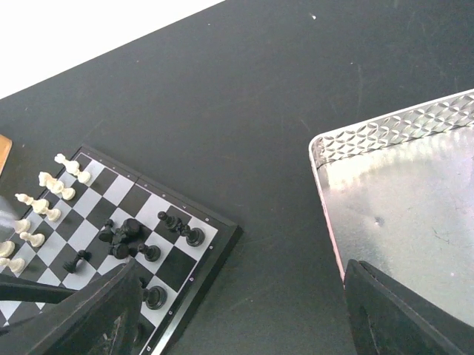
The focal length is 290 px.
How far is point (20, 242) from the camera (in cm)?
35.4
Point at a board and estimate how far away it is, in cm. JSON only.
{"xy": [117, 194], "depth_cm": 33.4}
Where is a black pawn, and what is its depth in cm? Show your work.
Pixel: (152, 253)
Endpoints: (138, 251), (160, 254)
Size in pixels = √((160 − 138)² + (254 − 251)²) = 22 px
True size ≈ 2.1 cm
Depth = focal length × true size ÷ size in pixels = 290 × 2.1 ÷ 22 = 27.7 cm
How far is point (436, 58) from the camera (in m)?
0.290
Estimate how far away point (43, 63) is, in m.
0.627
